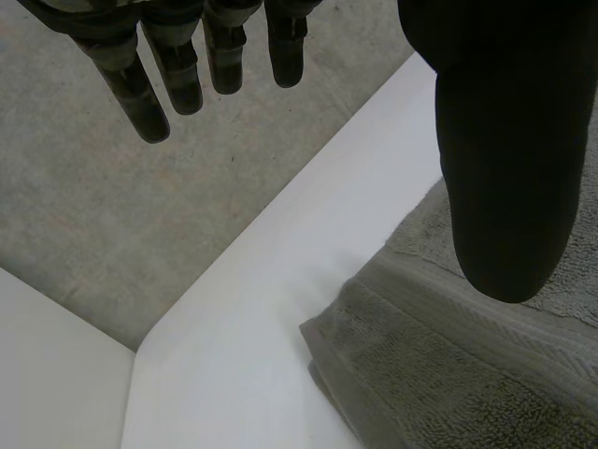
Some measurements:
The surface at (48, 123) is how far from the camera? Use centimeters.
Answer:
52.5 centimeters
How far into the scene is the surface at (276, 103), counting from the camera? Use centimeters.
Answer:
62.5 centimeters
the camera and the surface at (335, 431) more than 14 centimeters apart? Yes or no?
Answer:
yes
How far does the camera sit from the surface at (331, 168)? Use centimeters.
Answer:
56.0 centimeters
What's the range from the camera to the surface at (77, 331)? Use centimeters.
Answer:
54.6 centimeters
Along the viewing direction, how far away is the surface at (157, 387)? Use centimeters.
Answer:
45.4 centimeters
